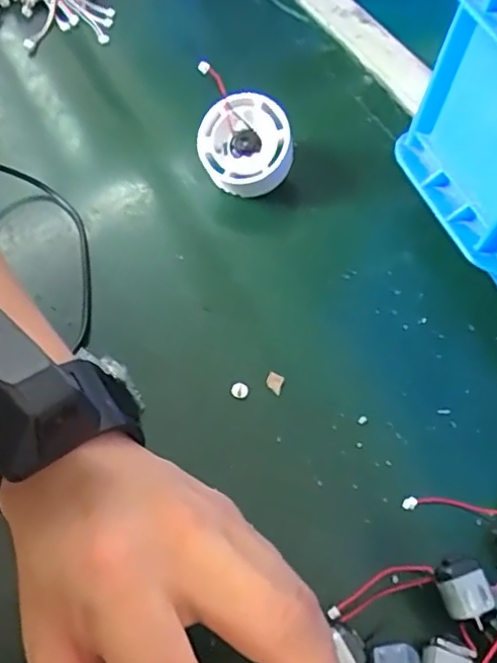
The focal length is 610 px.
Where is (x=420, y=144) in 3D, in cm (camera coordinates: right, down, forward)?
(9.8, -10.7, 35.7)

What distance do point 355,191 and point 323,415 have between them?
16.0 cm

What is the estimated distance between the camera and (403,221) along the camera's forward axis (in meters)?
0.360

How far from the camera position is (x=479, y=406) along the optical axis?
1.031ft

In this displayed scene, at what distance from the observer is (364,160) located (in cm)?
40.5

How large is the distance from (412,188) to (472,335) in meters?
0.091

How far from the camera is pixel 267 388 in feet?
1.032

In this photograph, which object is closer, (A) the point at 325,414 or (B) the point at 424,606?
(B) the point at 424,606

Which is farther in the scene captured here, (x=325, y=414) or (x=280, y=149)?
(x=280, y=149)

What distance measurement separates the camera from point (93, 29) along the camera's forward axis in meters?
0.470

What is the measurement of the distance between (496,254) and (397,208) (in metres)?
0.068

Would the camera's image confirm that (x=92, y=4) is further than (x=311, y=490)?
Yes

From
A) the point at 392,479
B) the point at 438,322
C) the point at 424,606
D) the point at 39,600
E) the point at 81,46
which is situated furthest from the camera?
the point at 81,46

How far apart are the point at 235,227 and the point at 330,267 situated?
6.3cm

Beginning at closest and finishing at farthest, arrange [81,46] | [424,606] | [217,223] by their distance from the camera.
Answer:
1. [424,606]
2. [217,223]
3. [81,46]

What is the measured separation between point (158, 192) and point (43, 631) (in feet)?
0.940

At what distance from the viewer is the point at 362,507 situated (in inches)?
11.18

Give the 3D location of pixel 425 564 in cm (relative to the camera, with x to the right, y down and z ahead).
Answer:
(7.8, 10.2, 26.7)

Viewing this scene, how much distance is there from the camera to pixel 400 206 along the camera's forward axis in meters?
0.364

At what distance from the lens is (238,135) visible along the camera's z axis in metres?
0.376

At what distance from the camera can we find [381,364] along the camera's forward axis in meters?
0.323

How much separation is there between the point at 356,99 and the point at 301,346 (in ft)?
0.677

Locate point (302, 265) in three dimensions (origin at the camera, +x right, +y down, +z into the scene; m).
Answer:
(0.032, -0.039, 0.362)
